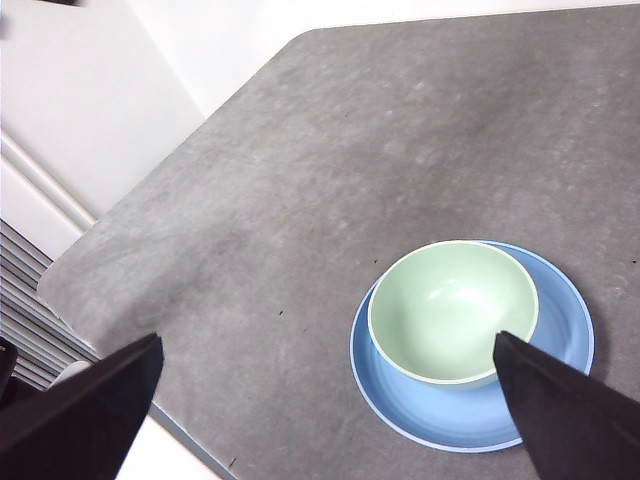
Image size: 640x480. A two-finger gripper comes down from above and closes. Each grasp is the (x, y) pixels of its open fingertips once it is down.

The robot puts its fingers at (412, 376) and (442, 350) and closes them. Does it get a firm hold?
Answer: No

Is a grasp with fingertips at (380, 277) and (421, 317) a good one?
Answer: Yes

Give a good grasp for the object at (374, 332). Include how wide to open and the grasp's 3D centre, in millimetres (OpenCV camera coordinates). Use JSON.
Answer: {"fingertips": [[371, 349], [466, 320]], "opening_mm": 89, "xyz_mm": [80, 87, 404]}

